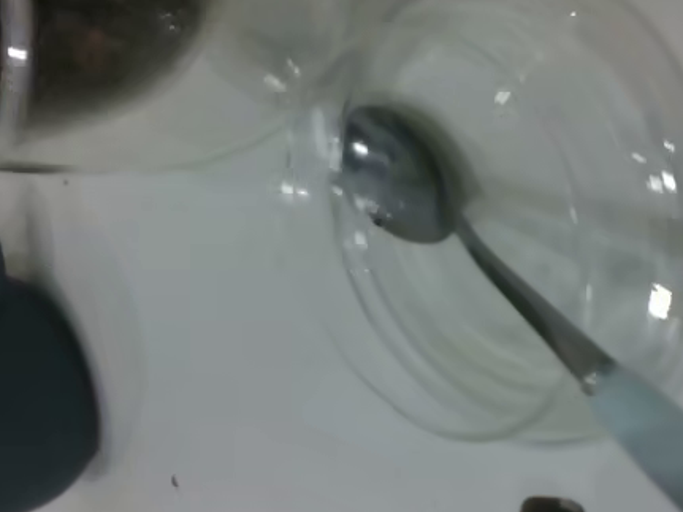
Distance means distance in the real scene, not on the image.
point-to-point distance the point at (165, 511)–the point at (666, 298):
0.231 metres.
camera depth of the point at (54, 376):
0.347 metres.
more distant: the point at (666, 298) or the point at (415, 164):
The point at (415, 164).
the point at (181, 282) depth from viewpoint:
0.288 metres.
